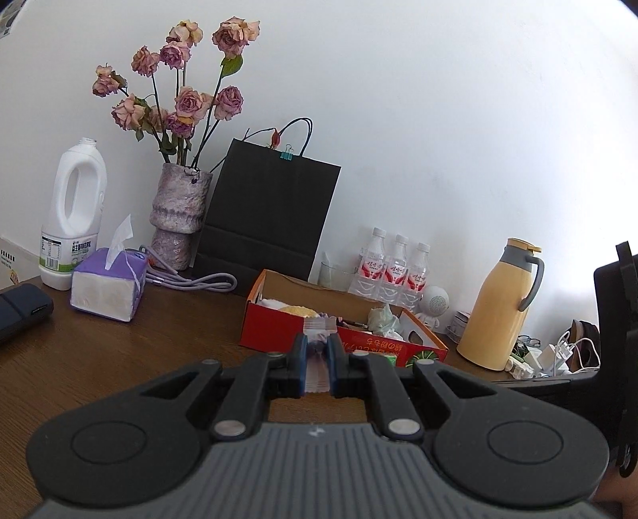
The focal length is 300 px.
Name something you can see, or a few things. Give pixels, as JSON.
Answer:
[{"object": "small clear packet", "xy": [319, 325]}]

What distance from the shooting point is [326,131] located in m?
0.696

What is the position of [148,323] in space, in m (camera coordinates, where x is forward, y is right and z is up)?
(0.383, -0.248, -0.081)

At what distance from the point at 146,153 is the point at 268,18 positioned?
0.511m

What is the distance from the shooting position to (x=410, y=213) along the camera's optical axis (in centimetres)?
74.7

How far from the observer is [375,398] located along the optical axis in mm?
72

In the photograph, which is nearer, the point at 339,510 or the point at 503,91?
the point at 339,510

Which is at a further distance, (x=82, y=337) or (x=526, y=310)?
(x=526, y=310)

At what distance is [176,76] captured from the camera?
612 millimetres

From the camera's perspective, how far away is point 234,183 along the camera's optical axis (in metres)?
0.606

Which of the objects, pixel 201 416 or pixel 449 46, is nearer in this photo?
pixel 201 416

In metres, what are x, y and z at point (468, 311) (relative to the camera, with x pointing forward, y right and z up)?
(0.812, 0.454, -0.132)

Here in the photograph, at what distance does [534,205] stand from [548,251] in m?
0.174

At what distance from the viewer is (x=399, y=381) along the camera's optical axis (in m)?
0.081

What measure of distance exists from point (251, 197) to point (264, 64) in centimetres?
39.1

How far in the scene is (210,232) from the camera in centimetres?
61.8

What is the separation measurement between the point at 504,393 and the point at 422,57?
2.983 ft

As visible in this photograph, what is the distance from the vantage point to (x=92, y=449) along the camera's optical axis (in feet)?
0.132
